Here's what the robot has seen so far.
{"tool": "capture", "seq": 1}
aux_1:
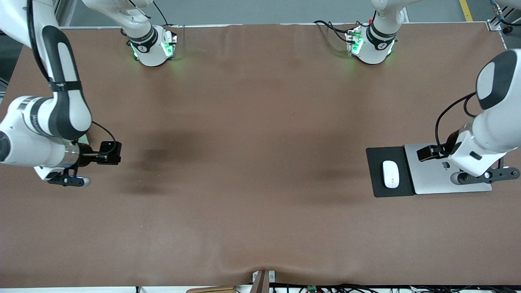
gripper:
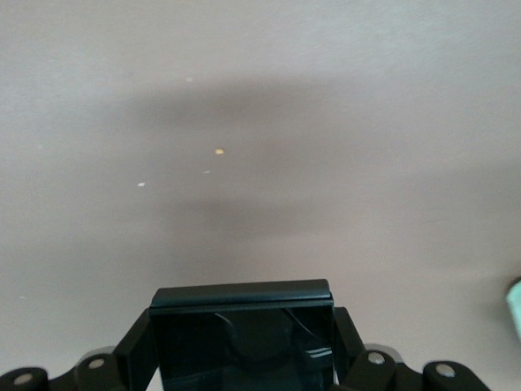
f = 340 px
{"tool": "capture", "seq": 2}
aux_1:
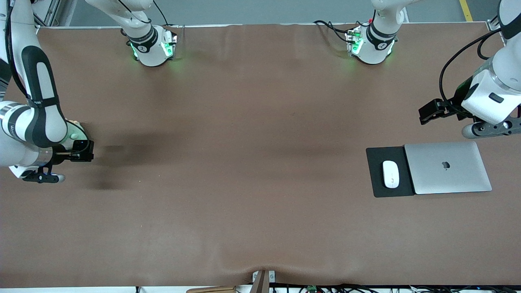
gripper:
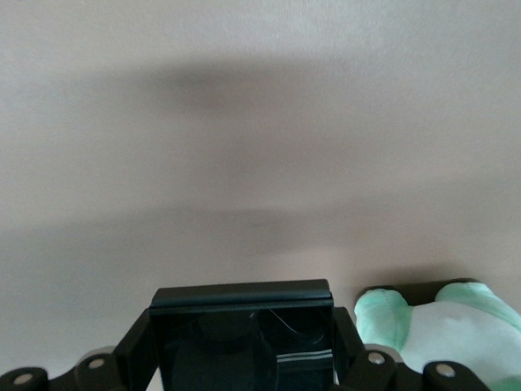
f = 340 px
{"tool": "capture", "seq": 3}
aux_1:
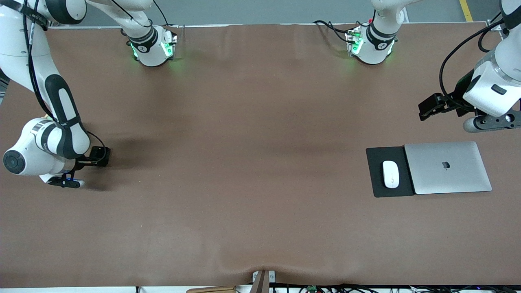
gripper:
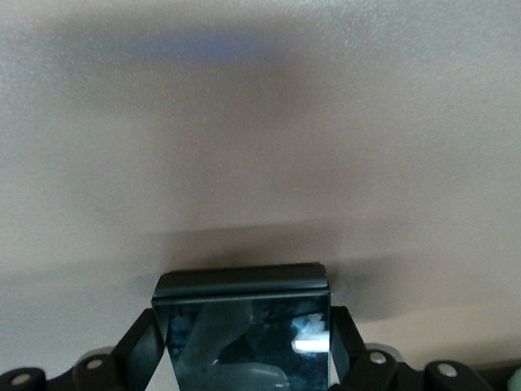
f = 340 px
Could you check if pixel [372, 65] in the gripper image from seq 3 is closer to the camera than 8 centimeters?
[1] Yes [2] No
2

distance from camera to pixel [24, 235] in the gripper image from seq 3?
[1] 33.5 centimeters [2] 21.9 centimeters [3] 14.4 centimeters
3

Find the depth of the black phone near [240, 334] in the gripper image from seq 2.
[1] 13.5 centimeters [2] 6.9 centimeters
1

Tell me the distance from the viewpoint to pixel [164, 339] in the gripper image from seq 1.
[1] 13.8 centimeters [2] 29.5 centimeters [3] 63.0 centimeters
1

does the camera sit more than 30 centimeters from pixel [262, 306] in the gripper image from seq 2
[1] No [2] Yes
1

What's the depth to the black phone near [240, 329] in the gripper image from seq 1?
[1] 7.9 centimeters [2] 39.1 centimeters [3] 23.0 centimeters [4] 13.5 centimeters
4

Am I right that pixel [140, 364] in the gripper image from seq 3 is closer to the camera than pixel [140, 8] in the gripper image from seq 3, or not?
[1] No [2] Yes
1

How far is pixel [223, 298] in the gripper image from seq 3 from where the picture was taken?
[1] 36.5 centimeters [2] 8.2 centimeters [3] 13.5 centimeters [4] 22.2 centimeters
3

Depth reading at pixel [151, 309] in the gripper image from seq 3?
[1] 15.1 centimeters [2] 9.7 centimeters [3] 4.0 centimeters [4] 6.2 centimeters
1

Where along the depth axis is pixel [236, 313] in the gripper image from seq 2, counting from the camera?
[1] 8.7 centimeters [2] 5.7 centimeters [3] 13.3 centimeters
3

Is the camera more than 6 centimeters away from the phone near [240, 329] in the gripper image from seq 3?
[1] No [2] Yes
2

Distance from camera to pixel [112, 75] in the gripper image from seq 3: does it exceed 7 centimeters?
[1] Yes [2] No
1

